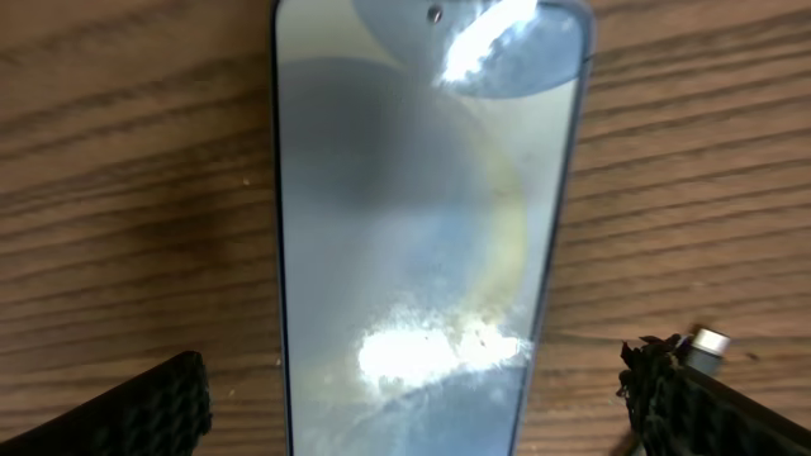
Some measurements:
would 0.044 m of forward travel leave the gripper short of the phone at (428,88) No.
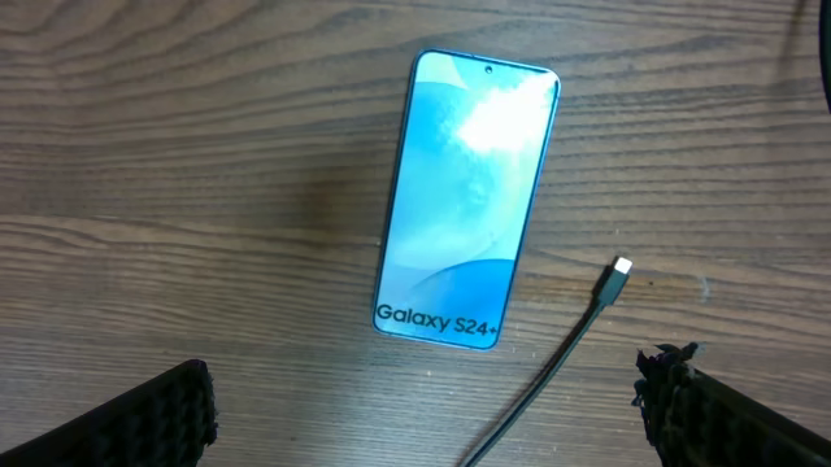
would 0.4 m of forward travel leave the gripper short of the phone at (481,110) No.
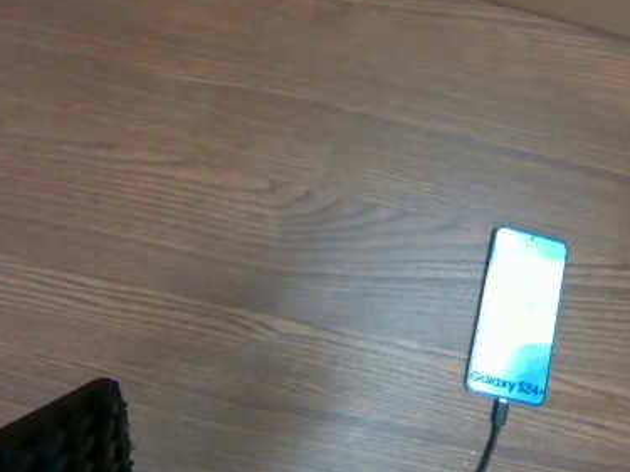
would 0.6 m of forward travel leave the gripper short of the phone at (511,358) No.
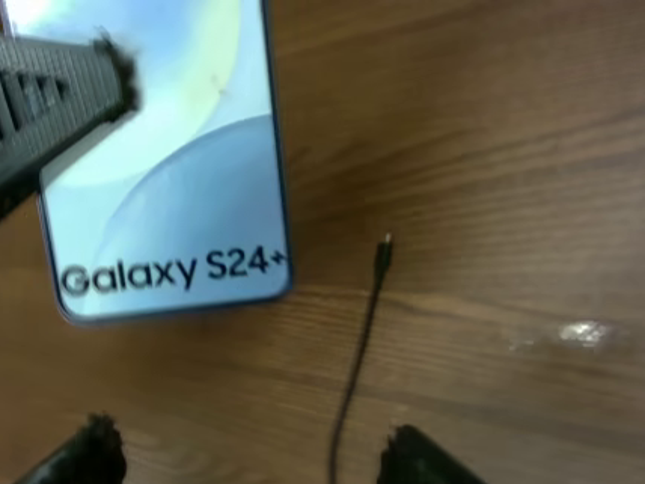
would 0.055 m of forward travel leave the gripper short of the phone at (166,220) Yes.
